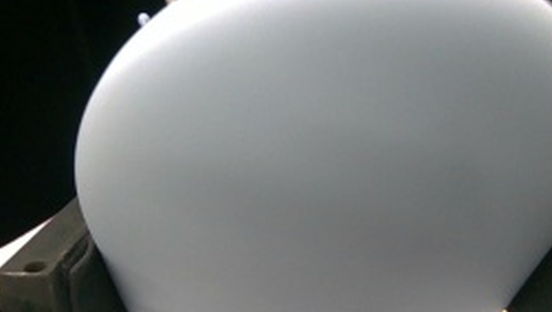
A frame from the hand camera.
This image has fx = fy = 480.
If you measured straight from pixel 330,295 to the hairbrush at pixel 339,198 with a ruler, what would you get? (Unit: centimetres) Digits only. 1.7
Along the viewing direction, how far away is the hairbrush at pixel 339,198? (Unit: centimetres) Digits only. 6.3
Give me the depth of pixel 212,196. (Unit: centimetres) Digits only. 6.4
